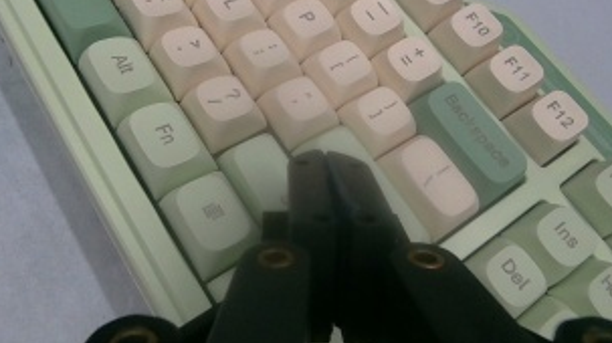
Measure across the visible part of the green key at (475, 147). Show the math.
Actual size ≈ 3.4 cm
Endpoints: (430, 93), (510, 188)
Size in pixels = sqrt((510 - 430)^2 + (188 - 93)^2) = 124 px
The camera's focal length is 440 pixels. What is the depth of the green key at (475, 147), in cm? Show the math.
Depth = focal length * actual size / size in pixels = 440 * 3.4 / 124 = 12.1 cm
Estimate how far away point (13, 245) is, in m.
0.116
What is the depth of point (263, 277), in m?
0.067
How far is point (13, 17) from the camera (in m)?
0.124
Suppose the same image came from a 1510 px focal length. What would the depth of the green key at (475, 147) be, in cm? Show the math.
Depth = focal length * actual size / size in pixels = 1510 * 3.4 / 124 = 41.4 cm
